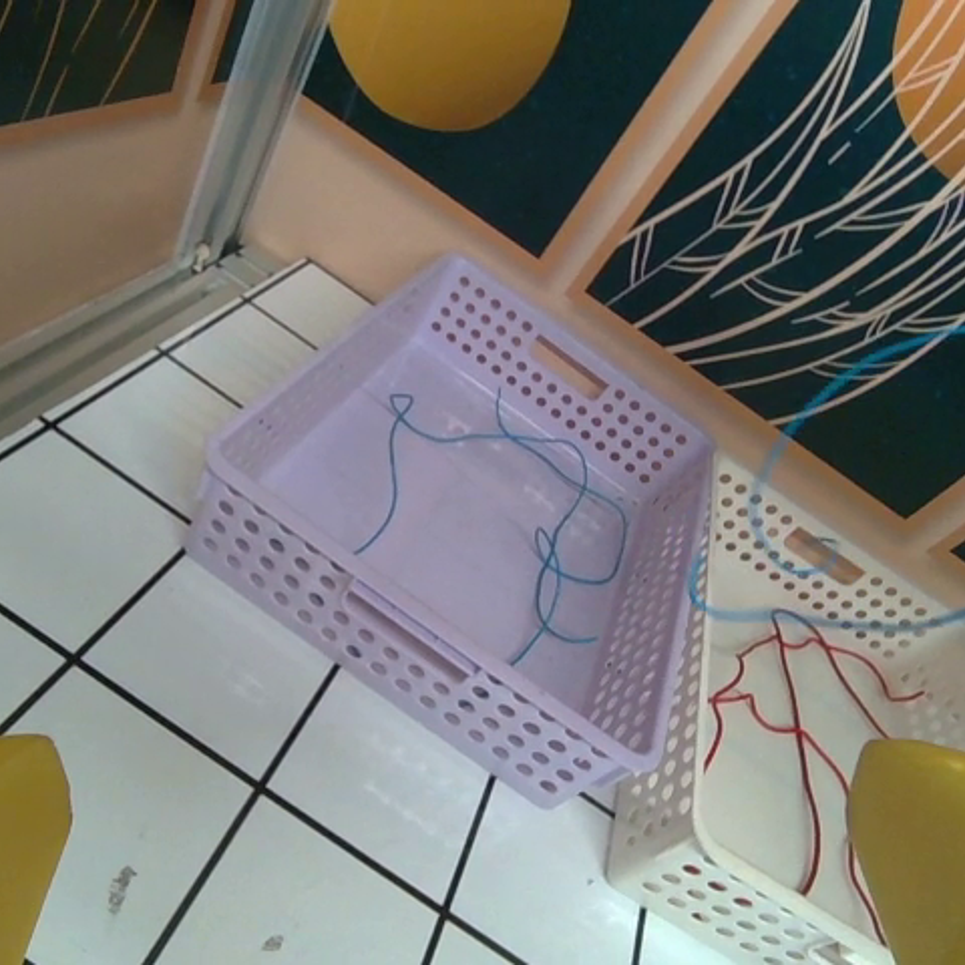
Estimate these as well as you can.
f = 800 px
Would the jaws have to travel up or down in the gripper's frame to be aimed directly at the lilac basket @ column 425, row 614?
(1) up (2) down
(2)
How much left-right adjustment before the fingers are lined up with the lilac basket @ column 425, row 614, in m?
left 0.012 metres
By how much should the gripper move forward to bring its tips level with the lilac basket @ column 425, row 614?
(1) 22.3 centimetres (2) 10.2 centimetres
(1)
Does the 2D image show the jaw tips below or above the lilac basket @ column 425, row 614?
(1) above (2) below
(2)
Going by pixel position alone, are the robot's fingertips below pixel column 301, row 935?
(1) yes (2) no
(2)
